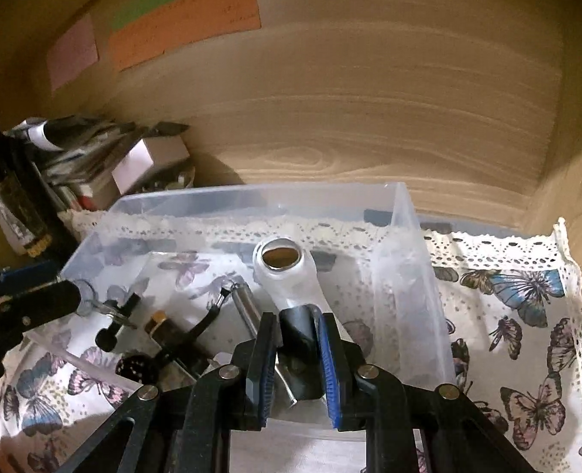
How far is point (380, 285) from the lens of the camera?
19.9 cm

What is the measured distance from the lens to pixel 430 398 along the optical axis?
6.0cm

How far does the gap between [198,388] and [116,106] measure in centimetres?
38.1

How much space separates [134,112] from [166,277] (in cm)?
23.1

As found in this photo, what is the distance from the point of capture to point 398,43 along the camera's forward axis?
7.00 inches

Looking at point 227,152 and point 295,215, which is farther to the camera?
point 227,152

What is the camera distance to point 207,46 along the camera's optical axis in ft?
0.71

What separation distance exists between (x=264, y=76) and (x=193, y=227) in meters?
0.17

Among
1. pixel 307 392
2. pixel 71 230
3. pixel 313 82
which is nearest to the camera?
pixel 307 392

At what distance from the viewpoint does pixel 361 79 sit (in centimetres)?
21.2

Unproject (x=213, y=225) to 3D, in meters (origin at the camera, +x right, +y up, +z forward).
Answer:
(-0.078, 0.012, 0.260)

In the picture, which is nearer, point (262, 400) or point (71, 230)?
point (262, 400)

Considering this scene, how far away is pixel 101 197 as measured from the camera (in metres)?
0.26

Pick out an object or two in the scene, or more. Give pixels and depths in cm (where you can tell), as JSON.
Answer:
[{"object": "dark wine bottle", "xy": [15, 188]}, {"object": "small black clip", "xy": [118, 321], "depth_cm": 18.3}, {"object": "white bottle opener", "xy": [285, 269], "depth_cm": 17.4}, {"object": "clear plastic box", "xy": [413, 282]}, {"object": "butterfly-print cloth", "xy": [525, 317]}, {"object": "metal rod", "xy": [246, 312], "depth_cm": 17.8}]

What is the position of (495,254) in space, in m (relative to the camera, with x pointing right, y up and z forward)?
(0.190, -0.012, 0.193)

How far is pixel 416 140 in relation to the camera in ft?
0.77

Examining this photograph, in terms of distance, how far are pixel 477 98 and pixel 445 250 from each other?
156 mm

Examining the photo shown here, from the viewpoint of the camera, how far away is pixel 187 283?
0.732ft
